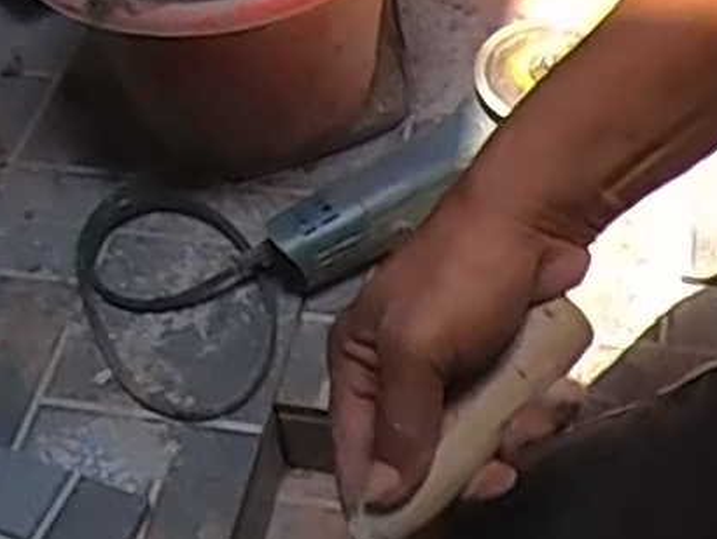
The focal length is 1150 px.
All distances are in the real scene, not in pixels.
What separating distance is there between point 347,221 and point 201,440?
0.174 meters

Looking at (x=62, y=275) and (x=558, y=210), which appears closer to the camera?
(x=558, y=210)

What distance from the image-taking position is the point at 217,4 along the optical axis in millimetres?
705

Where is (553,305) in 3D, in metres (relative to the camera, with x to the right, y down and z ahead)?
(0.078, 0.014, 0.456)

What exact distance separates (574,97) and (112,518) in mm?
407

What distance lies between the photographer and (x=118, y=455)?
0.729 m

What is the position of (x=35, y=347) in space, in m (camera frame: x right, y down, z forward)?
(-0.220, 0.053, 0.796)

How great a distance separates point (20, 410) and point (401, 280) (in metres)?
0.414

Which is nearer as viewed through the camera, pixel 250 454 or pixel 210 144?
pixel 250 454

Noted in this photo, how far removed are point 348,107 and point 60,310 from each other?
261mm

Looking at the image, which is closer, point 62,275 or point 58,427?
point 58,427

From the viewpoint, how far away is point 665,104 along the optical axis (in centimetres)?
43.8

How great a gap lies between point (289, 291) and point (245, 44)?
169 millimetres

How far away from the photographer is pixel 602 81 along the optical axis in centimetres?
43.5

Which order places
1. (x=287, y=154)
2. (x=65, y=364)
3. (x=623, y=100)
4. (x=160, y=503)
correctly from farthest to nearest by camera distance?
1. (x=287, y=154)
2. (x=65, y=364)
3. (x=160, y=503)
4. (x=623, y=100)

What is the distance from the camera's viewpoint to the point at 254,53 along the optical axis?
74.9cm

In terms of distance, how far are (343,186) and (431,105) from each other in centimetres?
15.6

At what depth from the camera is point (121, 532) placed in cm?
68.7

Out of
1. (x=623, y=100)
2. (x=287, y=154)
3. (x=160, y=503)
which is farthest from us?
(x=287, y=154)

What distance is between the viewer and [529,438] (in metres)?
0.451

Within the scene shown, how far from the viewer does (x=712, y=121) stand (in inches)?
17.53

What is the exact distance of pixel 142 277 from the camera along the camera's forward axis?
826 millimetres

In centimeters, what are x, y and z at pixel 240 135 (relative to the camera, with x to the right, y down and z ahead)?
(-8.4, -9.6, 82.6)
